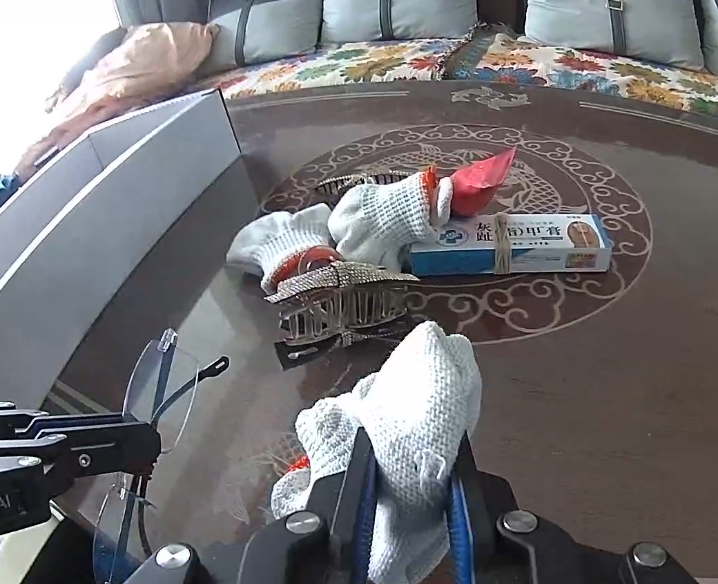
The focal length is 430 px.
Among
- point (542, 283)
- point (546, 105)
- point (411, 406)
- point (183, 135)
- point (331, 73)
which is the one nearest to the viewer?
point (411, 406)

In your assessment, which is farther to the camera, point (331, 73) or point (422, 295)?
point (331, 73)

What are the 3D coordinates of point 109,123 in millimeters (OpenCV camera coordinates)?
(-407, -277, 562)

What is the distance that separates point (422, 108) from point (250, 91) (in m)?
0.754

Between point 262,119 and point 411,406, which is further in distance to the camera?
point 262,119

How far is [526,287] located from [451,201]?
0.078 m

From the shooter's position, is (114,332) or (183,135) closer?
(114,332)

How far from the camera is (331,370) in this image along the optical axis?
10.26 inches

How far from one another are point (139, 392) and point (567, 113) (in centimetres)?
55.5

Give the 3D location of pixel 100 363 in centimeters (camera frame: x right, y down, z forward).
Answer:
(-22.7, 5.6, 31.7)

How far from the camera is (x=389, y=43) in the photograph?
1225 mm

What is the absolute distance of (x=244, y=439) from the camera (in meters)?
0.237

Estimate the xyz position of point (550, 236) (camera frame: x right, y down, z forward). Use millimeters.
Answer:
(132, -41, 273)

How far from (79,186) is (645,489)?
31.70 inches

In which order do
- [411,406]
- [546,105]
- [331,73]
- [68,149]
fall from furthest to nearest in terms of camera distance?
[331,73]
[68,149]
[546,105]
[411,406]

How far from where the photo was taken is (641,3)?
81.8cm

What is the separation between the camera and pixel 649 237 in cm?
28.8

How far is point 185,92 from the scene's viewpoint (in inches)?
54.58

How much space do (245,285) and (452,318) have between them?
0.171m

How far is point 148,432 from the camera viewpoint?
0.154 meters

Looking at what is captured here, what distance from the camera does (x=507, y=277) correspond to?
286 millimetres

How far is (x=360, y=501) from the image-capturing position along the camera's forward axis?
80 millimetres

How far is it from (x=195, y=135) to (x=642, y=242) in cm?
48.2
